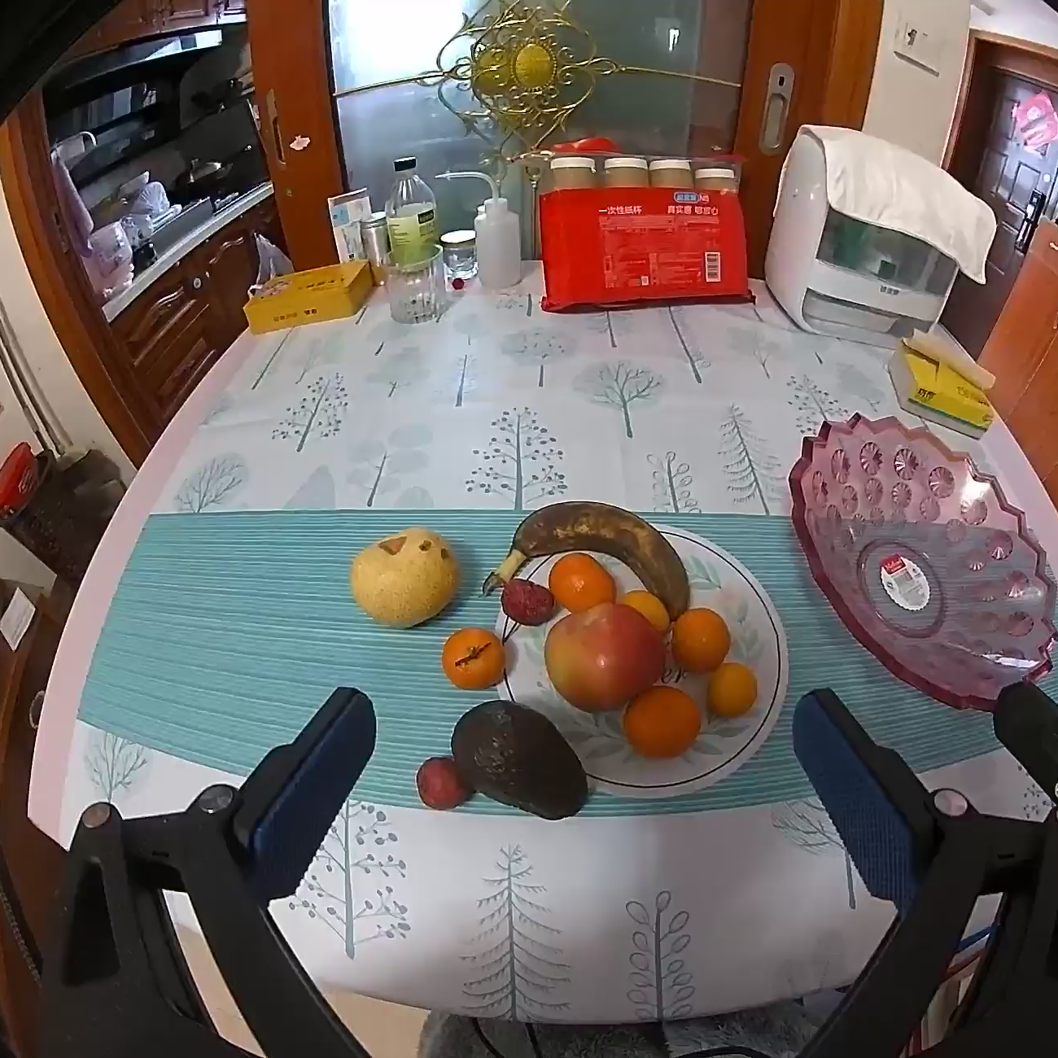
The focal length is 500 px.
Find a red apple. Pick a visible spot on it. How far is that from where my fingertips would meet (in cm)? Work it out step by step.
Where the fingertips would meet: pixel (577, 682), depth ≈ 13.1 cm
Red apple: pixel (601, 655), depth ≈ 27.3 cm
Ahead = object depth - fingertip depth = 27.3 - 13.1 = 14.2 cm
Right of the fingertips ≈ 1.3 cm
Down from the fingertips ≈ 2.3 cm
Straight-line distance = sqrt(ahead^2 + right^2 + down^2) = sqrt(14.2^2 + 1.3^2 + 2.3^2) = 14.4 cm
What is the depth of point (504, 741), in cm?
24.6
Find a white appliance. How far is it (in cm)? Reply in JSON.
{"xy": [872, 284], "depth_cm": 49.7}
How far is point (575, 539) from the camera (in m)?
0.36
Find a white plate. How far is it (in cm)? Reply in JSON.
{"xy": [723, 585], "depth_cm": 36.3}
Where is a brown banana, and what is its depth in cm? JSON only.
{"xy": [561, 526], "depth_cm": 35.7}
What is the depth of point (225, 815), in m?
0.06
